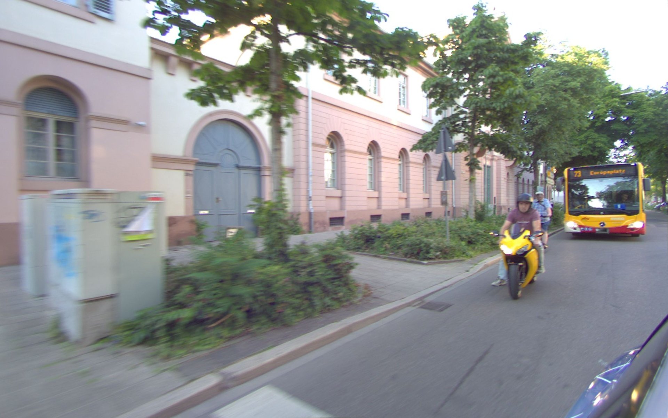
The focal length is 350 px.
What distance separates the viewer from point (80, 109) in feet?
26.7

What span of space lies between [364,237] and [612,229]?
10.2 metres

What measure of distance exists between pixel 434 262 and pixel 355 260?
6.35 ft

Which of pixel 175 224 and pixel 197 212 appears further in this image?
pixel 197 212

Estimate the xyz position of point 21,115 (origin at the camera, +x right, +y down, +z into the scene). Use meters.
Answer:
(-6.55, -1.84, 7.34)

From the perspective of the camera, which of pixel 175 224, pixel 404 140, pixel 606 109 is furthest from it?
pixel 606 109

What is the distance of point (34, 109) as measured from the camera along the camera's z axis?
7.65 meters

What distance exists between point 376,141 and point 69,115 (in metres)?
12.7

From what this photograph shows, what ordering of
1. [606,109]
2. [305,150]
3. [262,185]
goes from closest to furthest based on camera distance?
[262,185], [305,150], [606,109]

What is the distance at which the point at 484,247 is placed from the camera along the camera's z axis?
400 inches

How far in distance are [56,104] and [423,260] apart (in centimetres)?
932

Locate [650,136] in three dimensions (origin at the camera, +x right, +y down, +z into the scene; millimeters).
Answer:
(27007, -5571, 29104)

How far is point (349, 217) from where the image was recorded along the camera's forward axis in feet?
50.8

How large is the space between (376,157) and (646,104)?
26169 mm

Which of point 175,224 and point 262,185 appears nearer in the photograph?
point 175,224

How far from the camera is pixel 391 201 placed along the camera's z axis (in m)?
18.5

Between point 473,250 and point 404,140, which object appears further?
point 404,140

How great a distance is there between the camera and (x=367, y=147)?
18118 millimetres

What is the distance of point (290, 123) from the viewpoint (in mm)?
5549

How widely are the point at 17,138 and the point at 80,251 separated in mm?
5934

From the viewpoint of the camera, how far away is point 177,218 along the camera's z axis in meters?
10.0

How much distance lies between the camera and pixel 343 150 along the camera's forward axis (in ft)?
50.8

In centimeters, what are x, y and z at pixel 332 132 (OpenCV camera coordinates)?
(11, -303, 1512)
